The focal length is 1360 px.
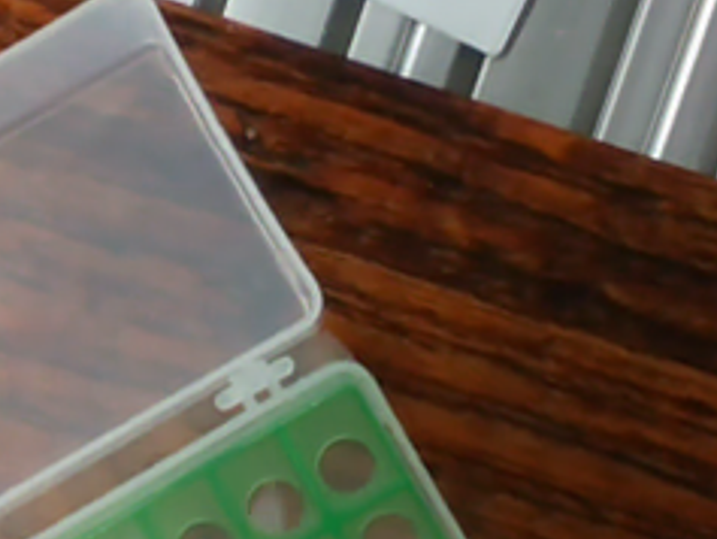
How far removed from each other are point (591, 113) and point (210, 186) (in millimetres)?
117

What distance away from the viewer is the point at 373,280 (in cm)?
41.5

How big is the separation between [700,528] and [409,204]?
0.132 metres

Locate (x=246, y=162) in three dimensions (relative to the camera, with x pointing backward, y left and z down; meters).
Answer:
(-0.411, 0.034, -0.032)

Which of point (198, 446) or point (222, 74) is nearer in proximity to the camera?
point (198, 446)

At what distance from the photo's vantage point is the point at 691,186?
0.418 m

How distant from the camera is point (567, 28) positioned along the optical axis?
1.359 feet

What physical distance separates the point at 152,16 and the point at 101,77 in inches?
1.19

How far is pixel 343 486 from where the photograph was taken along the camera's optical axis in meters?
0.282

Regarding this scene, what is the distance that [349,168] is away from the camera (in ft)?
1.352

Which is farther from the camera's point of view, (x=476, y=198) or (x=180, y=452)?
(x=476, y=198)

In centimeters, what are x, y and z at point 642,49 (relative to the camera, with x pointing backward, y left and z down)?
(-41.6, -8.6, -6.6)

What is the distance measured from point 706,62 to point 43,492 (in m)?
0.238

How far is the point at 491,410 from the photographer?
419 mm

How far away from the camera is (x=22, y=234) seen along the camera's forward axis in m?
0.400

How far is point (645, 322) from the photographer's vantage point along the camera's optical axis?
0.420 m

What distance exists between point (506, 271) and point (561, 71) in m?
0.063

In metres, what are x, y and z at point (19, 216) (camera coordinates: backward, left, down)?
(-0.399, 0.100, -0.016)

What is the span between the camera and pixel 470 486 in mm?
420

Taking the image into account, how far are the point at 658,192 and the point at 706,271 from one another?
0.028m
